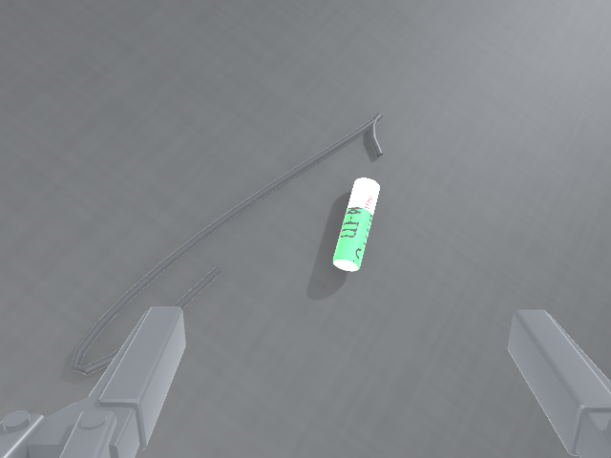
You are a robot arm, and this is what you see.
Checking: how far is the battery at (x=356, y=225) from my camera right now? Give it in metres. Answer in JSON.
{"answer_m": 0.276}
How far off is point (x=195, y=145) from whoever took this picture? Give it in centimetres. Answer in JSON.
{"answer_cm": 28.7}
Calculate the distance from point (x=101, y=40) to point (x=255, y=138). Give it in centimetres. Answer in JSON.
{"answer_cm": 10.1}
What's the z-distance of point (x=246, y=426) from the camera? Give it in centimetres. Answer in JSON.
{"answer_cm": 24.0}
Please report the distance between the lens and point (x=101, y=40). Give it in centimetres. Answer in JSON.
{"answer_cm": 29.7}
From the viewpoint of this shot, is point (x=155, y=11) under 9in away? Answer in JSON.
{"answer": false}
